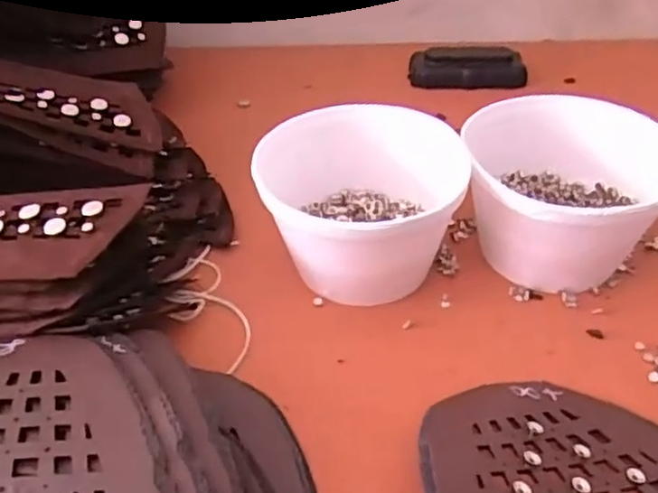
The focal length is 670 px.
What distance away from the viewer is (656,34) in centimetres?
68.7

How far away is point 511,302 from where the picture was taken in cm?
41.4

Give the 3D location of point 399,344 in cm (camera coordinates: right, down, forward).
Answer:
(4.1, 5.7, 38.8)

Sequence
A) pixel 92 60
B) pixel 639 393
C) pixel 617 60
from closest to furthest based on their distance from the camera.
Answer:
pixel 639 393 → pixel 92 60 → pixel 617 60

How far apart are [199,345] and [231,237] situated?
0.333 ft

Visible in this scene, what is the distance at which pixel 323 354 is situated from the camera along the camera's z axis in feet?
1.262

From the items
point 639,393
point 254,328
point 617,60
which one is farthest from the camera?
point 617,60

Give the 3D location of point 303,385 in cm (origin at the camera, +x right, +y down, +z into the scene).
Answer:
(-1.4, 7.6, 36.7)

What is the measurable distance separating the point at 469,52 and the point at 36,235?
42.9cm

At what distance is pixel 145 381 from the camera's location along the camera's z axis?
1.035ft

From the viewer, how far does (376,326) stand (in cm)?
40.0

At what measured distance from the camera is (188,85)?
654mm

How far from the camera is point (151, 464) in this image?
11.00 inches

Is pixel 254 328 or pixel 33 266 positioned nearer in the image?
pixel 33 266

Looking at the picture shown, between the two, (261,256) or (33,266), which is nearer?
(33,266)

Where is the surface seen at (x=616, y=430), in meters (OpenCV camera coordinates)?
(0.143, 0.091, 0.332)

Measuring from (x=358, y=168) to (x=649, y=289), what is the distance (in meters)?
0.201

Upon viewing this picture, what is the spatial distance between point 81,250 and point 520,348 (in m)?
0.250

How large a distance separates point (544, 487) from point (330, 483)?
0.322ft

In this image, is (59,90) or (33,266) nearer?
(33,266)

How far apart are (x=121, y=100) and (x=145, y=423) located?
0.895ft

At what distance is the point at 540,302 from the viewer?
413 mm

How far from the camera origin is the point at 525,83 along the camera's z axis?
24.86 inches
